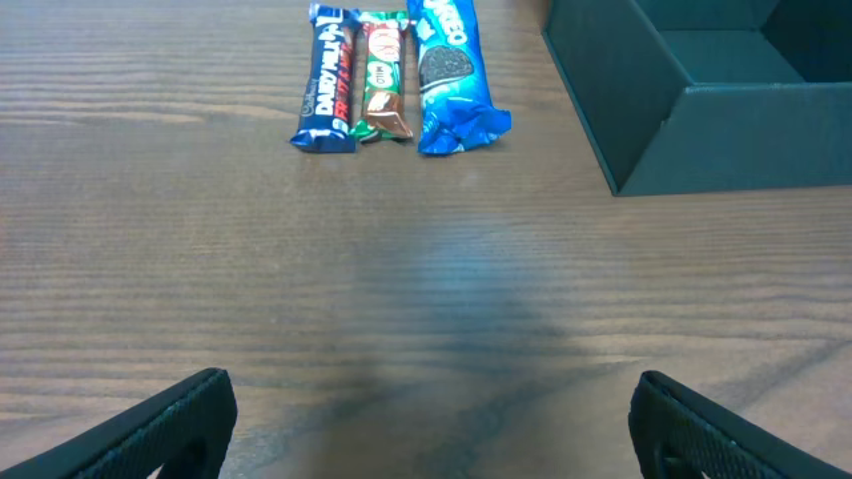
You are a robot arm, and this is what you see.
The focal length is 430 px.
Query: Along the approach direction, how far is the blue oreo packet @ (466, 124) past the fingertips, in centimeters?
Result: Still 18.9cm.
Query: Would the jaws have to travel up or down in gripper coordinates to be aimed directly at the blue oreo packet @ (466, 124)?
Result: You'd move up.
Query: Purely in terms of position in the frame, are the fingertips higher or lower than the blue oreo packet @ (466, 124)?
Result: In the frame, the fingertips appear lower than the blue oreo packet @ (466, 124).
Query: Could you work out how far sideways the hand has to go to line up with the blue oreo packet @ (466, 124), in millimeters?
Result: From here, 22mm to the right.
